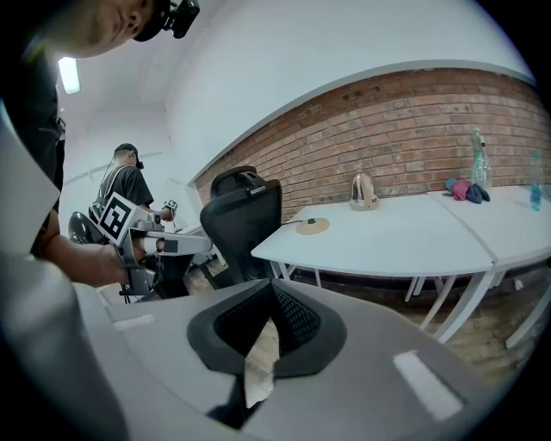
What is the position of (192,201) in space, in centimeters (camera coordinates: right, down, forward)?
(-144.5, -23.4, 207.3)

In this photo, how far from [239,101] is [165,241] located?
1.132 meters

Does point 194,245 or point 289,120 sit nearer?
point 194,245

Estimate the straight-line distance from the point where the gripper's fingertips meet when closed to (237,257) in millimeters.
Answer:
555

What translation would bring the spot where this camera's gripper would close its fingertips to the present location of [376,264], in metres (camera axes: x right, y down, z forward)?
(0.270, 0.077, 0.167)

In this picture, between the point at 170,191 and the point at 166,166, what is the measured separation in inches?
17.76

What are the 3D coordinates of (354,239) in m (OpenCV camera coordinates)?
(0.278, 0.086, 0.409)

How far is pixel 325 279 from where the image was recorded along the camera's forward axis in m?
1.088

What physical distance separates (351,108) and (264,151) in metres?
0.704

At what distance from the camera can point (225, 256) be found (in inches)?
22.45

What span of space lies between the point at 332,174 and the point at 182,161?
2.171 meters

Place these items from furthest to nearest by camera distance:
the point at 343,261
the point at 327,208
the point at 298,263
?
the point at 327,208
the point at 298,263
the point at 343,261

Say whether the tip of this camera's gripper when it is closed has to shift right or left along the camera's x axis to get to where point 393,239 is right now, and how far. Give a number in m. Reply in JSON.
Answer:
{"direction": "right", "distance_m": 0.380}

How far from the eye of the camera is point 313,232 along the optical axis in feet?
1.777

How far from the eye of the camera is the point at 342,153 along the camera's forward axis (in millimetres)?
706

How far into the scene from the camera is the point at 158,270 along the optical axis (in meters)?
0.173

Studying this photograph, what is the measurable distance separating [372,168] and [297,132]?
54.1cm

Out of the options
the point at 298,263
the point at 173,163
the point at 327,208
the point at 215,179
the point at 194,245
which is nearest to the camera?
the point at 194,245

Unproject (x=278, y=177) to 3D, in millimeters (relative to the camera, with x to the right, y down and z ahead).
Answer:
(32, -304, 1035)

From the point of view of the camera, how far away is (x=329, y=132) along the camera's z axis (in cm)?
69.9

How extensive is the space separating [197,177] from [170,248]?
6.369 feet

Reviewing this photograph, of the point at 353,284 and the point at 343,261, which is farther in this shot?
the point at 353,284

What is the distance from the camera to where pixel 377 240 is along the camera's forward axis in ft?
1.153

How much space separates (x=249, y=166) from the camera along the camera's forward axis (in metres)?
0.653

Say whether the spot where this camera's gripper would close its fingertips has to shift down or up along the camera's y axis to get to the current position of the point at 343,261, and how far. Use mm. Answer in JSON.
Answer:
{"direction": "down", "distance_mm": 82}

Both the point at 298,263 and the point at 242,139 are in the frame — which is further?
the point at 242,139

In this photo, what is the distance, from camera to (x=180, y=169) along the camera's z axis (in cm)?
188.1
